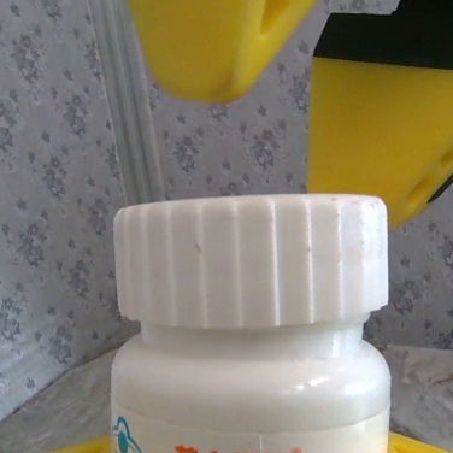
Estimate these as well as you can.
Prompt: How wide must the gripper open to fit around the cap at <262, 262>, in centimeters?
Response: roughly 1.5 centimeters

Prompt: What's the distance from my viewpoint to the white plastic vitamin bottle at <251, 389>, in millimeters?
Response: roughly 56 millimeters

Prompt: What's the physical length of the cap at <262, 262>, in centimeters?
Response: roughly 3.8 centimeters

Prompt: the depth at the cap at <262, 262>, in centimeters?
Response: roughly 5.5 centimeters

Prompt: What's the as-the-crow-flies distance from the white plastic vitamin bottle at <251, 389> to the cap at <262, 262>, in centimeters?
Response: roughly 1.5 centimeters

